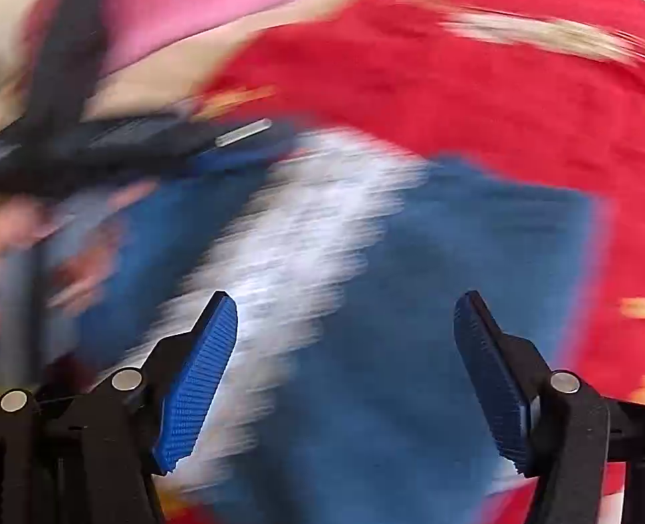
The surface at (275, 37) appears at a camera distance of 40.3 centimetres.
Judging by eye, the surface at (86, 75) is 15.4 centimetres from the camera.
Of the surface at (2, 280) and the surface at (35, 101), the one in front from the camera's view is the surface at (35, 101).
Taking depth into account, the surface at (432, 280) and the surface at (275, 37) are 35.0 centimetres apart.
distance from the surface at (86, 75) to the surface at (454, 436) is roughly 22.5 centimetres
The camera sees the surface at (37, 97) at a depth of 14.1 centimetres.
